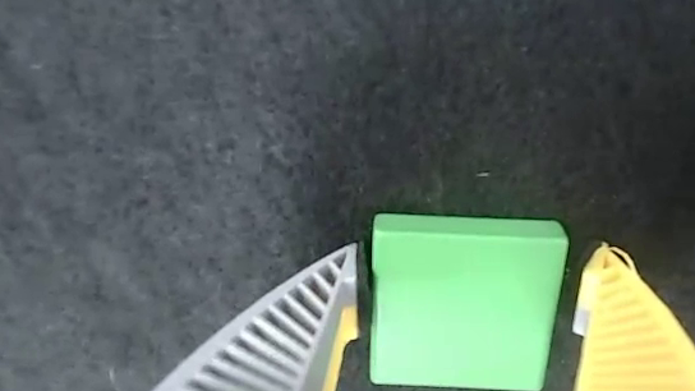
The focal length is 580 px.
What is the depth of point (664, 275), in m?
0.11
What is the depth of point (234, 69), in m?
0.10
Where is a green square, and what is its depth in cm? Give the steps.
Position in the image: (465, 300)
Edges: (373, 299), (557, 306)
Apparent size = sqrt((557 - 373)^2 + (306 - 299)^2) = 184 px
True size: about 3.3 cm
Distance = focal length * true size / apparent size = 580 * 3.3 / 184 = 10.4 cm
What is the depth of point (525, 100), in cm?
9.8
